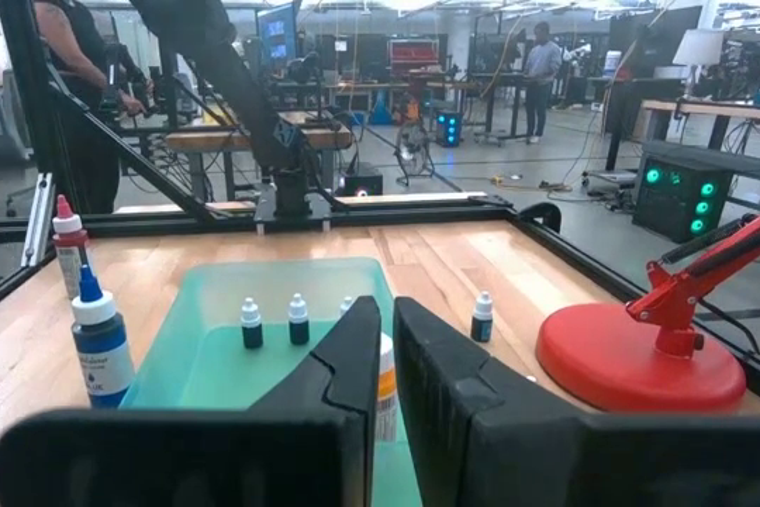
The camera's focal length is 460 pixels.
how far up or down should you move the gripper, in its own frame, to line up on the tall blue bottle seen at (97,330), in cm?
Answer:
Down by 8.8 cm
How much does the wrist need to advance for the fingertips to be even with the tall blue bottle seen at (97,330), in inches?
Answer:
6.0 in
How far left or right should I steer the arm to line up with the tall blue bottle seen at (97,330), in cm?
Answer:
Left by 16.3 cm
